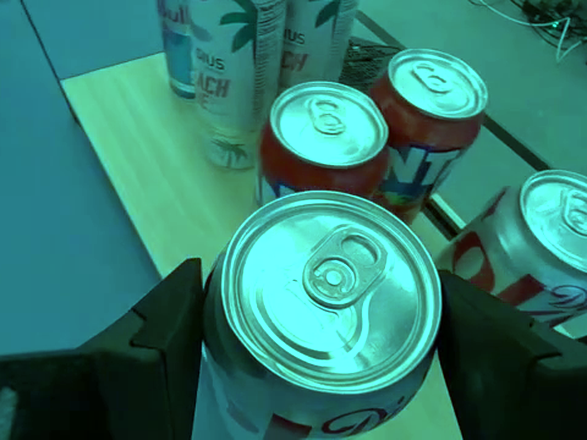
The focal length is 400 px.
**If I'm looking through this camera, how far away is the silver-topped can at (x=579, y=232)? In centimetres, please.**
About 17 centimeters

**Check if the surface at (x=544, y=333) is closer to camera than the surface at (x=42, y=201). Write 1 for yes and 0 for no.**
1

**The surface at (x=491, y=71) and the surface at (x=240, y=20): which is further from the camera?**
The surface at (x=491, y=71)

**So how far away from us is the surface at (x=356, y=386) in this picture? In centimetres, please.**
About 8 centimeters

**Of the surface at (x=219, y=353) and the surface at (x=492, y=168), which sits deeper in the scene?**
The surface at (x=492, y=168)

